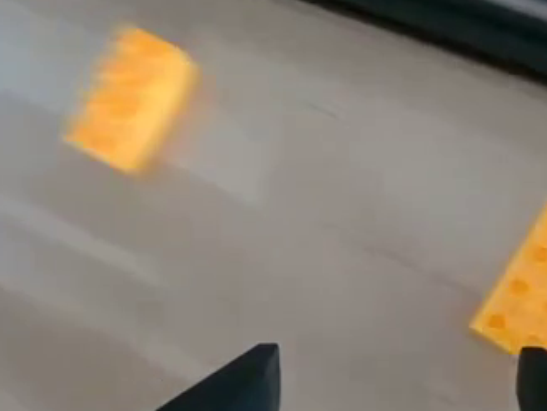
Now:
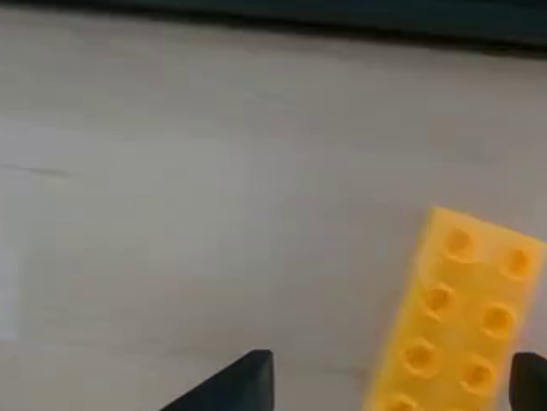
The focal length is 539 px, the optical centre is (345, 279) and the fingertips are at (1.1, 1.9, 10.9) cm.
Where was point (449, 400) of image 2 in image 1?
[532, 321]
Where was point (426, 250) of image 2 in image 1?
[541, 221]
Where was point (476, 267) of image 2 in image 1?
out of view
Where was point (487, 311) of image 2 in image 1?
out of view
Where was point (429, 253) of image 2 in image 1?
[543, 224]
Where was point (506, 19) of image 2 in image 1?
out of view
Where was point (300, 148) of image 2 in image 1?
[478, 140]
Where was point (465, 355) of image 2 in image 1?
out of view
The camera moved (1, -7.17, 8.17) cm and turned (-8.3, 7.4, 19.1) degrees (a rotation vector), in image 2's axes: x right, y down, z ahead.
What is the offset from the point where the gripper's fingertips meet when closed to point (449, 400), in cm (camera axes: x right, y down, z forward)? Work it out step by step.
Match in image 1: (532, 321)
Lens distortion: small
Corrected for the turn = (532, 321) rotated by (8.3, -7.4, -19.1) degrees = (450, 194)
Disparity in y = 194 − 400 = -206 px
Pixels from centre = 194 − 279 = -85 px
Depth = (focal length × move down − pixels from centre × move ahead) / disparity = (539 × (-7.17) − (-85) × 8.17) / (-206) = (-3864.63 − (-694.45)) / (-206) = -3170.18 / (-206) = 15.4 cm
Right of the camera = (x − centre x) × depth / focal length = (449 − 345) × 15.4 / 539 = 3.0 cm
Down from the camera = (y − centre y) × depth / focal length = (400 − 279) × 15.4 / 539 = 3.5 cm
From the fingertips = (right, down, depth) − fingertips = (3.0, 3.5, 15.4) − (1.1, 1.9, 10.9) = (1.9, 1.6, 4.5) cm
Would closing now pinch that exact spot? no
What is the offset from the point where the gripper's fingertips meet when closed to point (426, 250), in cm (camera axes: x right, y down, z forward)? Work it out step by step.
Match in image 1: (541, 221)
Lens distortion: small
Corrected for the turn = (541, 221) rotated by (8.3, -7.4, -19.1) degrees = (429, 95)
Disparity in y = 95 − 250 = -155 px
Pixels from centre = 95 − 279 = -184 px
Depth = (focal length × move down − pixels from centre × move ahead) / disparity = (539 × (-7.17) − (-184) × 8.17) / (-155) = (-3864.63 − (-1503.28)) / (-155) = -2361.35 / (-155) = 15.2 cm
Right of the camera = (x − centre x) × depth / focal length = (426 − 345) × 15.2 / 539 = 2.3 cm
Down from the camera = (y − centre y) × depth / focal length = (250 − 279) × 15.2 / 539 = -0.8 cm
From the fingertips = (right, down, depth) − fingertips = (2.3, -0.8, 15.2) − (1.1, 1.9, 10.9) = (1.2, -2.7, 4.3) cm
Would closing now pinch that exact spot? no
